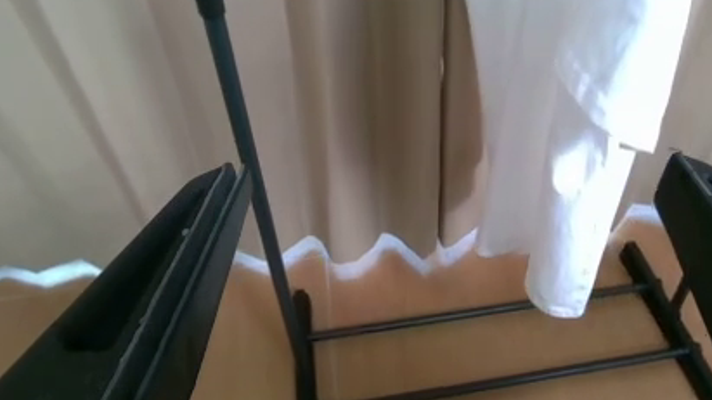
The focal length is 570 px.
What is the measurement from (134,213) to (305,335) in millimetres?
433

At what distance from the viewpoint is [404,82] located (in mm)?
1004

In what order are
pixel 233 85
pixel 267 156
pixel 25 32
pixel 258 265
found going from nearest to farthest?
pixel 233 85 → pixel 25 32 → pixel 267 156 → pixel 258 265

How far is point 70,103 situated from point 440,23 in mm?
651

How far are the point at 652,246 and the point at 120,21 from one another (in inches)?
47.55

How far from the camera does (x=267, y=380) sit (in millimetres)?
1153

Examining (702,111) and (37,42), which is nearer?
(37,42)

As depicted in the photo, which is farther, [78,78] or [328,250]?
[328,250]

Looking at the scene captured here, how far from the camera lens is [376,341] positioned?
1.182m

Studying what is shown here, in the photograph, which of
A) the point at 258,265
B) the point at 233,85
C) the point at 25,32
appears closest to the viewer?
the point at 233,85

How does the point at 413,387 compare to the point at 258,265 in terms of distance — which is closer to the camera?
the point at 413,387

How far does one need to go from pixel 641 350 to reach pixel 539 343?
0.207m

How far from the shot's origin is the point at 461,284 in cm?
127.1

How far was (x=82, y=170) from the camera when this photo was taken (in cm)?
113.4

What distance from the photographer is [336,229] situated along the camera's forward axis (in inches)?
48.70

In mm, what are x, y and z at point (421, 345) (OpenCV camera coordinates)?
(140, 303, 1161)

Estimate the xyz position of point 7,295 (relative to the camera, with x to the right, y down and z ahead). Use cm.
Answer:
(-81.6, 22.6, 140.7)

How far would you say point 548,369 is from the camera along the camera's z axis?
1.077 metres

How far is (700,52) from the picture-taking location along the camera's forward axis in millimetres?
1063

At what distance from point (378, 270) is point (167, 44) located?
67.1 cm

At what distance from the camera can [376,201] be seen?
1233 millimetres

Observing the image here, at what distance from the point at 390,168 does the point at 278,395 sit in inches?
19.88

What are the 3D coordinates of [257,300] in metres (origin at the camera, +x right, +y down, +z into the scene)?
(-0.217, 0.227, 1.297)
